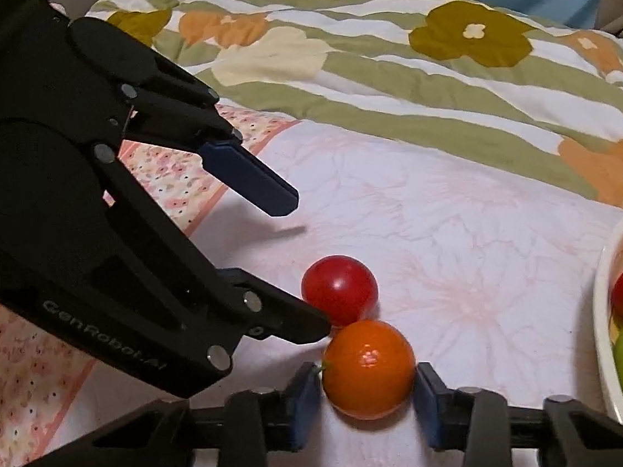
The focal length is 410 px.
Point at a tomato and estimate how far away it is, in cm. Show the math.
Position in the image: (336, 285)
Endpoints: (313, 264), (368, 313)
Span in the image = √((368 - 313)² + (313 - 264)²) = 74 px
Real span ≈ 3.1 cm
Depth = focal length · real span / span in the image = 410 · 3.1 / 74 = 17.2 cm
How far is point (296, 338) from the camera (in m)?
0.144
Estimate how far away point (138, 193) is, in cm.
10.0
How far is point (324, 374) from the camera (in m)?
0.143
